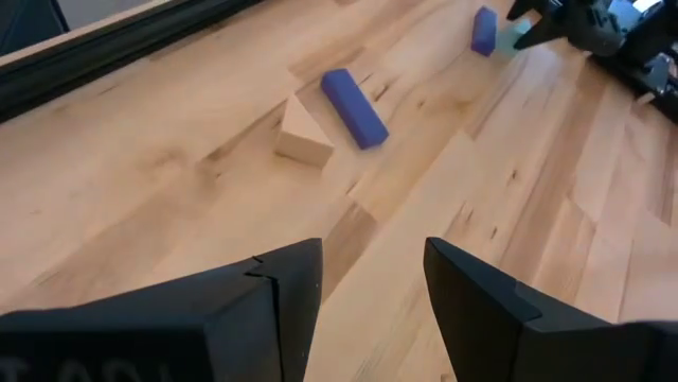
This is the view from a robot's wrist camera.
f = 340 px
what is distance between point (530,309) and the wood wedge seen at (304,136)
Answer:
8.1 inches
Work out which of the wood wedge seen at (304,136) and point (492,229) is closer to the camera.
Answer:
the wood wedge seen at (304,136)
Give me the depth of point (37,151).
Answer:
8.4 inches
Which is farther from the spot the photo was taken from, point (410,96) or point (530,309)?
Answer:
point (410,96)
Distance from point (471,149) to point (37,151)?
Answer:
13.7 inches
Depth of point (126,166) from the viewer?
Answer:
9.0 inches
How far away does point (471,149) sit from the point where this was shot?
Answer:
13.5 inches
